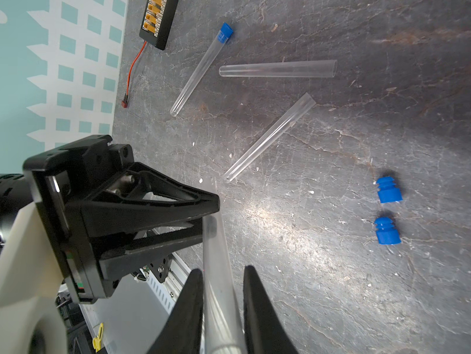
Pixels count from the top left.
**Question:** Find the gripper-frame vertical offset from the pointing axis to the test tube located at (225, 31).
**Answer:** Up: 0.127 meters.

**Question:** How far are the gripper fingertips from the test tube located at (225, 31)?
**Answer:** 0.291 meters.

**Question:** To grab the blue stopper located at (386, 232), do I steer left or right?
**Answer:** Right.

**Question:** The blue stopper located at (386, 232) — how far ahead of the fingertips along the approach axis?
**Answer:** 0.072 meters.

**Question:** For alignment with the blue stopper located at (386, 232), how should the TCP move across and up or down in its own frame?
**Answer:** Right: 0.146 meters; down: 0.035 meters.

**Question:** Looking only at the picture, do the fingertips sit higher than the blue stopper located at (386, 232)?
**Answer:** No.

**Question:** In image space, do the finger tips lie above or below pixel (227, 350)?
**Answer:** Above.

